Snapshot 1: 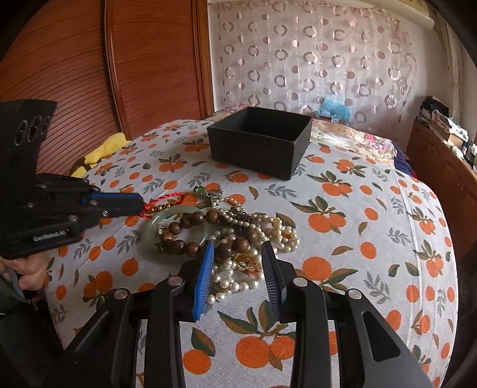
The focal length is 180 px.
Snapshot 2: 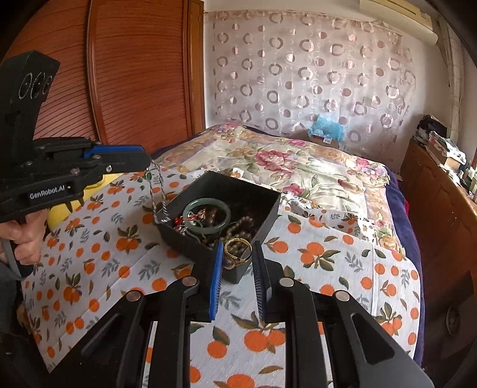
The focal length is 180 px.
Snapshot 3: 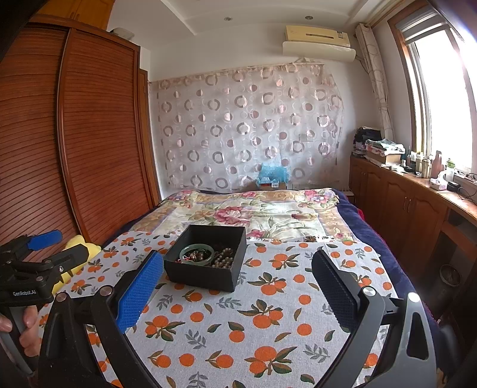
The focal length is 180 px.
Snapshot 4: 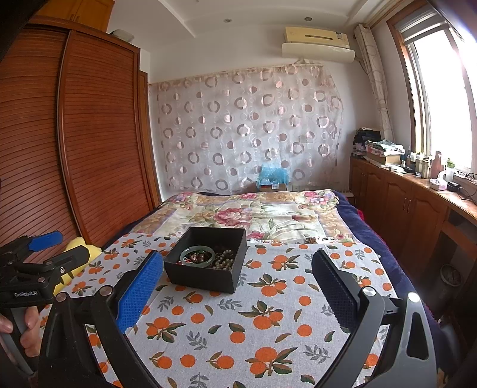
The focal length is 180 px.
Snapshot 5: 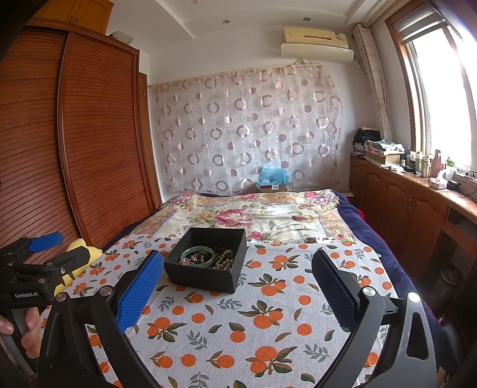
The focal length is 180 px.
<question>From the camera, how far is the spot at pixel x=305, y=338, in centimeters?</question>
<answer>18.4cm</answer>
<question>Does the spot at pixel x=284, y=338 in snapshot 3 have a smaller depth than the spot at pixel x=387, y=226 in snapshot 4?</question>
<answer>yes</answer>
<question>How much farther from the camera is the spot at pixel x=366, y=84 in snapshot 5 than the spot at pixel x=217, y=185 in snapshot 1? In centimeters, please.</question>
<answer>129.6cm</answer>
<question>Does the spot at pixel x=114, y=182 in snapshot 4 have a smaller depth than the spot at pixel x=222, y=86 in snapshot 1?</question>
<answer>yes</answer>
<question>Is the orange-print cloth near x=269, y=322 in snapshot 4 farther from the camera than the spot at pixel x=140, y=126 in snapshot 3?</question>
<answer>no</answer>
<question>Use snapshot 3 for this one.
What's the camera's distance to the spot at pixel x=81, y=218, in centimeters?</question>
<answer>71.8cm</answer>
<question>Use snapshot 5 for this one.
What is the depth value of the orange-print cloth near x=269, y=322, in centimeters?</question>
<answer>22.2cm</answer>
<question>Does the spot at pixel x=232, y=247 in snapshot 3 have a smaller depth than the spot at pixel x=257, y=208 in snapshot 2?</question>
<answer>no</answer>
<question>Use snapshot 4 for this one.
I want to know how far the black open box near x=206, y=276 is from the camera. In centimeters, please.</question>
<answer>27.7cm</answer>
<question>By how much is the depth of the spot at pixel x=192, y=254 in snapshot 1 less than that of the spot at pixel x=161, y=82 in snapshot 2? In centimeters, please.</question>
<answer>76.3cm</answer>
